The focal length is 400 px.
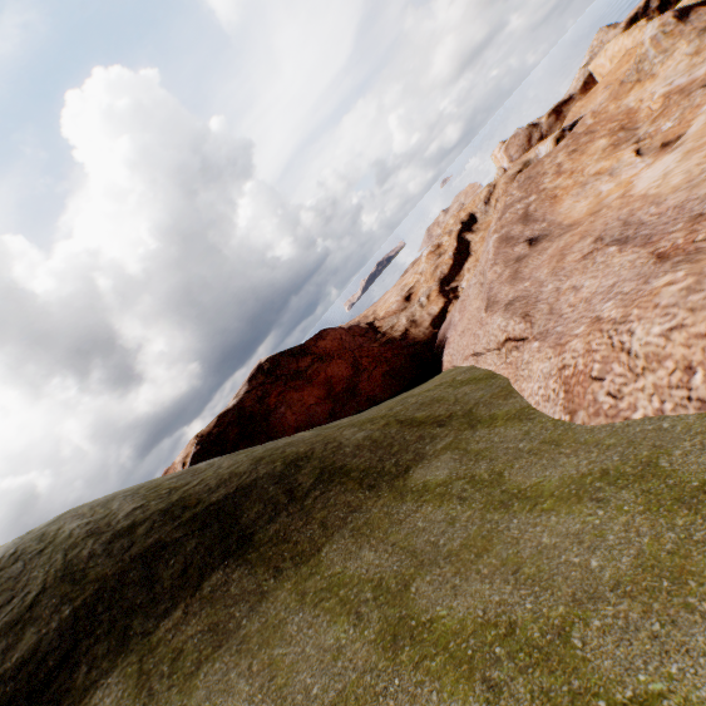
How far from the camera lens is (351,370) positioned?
29.6 metres

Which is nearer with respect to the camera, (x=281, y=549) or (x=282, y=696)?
(x=282, y=696)

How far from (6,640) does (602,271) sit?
18661 millimetres

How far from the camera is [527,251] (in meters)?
20.6

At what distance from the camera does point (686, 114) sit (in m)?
18.8

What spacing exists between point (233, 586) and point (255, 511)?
8.03 feet

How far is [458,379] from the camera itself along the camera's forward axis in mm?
16573

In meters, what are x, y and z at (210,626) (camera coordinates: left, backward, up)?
(3.08, -8.45, -5.90)

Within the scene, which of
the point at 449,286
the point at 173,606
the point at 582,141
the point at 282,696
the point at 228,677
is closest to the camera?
the point at 282,696

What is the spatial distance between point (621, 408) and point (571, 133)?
30.0 meters

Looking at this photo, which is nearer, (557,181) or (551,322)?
(551,322)

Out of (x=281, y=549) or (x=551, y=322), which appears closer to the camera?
(x=281, y=549)

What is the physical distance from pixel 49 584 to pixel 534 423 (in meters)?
14.0

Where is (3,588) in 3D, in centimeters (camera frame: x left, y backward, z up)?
(1049, -1170, -709)

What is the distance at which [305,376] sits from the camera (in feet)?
94.0

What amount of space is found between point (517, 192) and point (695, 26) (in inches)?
487

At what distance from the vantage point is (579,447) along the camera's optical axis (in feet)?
25.9

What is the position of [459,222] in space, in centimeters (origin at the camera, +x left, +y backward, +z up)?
(-1235, -4718, 1504)

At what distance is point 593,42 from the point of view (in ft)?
203

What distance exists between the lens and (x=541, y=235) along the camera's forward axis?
20991 mm

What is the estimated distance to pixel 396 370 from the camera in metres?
30.0

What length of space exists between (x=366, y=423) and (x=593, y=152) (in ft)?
71.8

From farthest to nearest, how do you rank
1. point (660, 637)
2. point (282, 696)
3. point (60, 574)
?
point (60, 574), point (282, 696), point (660, 637)
